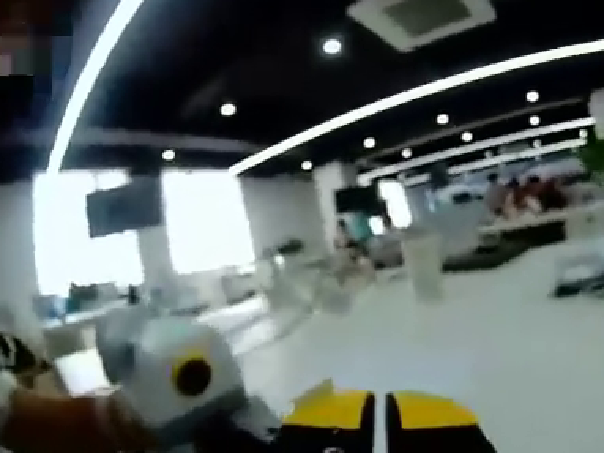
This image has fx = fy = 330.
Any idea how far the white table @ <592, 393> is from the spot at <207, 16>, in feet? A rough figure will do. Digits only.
10

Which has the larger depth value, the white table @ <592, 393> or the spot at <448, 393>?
spot at <448, 393>

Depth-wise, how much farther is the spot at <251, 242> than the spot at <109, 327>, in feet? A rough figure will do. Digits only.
19

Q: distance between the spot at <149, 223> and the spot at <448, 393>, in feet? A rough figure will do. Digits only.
8

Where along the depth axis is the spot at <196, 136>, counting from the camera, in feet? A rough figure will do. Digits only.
16

